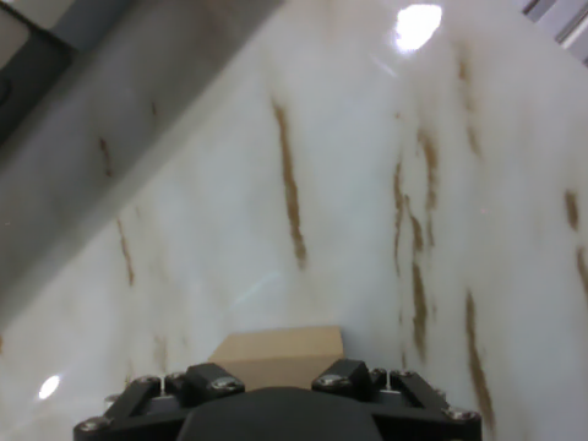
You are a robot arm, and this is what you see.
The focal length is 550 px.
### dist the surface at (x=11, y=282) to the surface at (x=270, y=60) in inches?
7.3 inches.

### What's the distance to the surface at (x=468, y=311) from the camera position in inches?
11.1 inches.

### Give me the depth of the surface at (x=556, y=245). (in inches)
11.0 inches.

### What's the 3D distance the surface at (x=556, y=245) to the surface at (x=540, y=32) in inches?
4.2 inches.

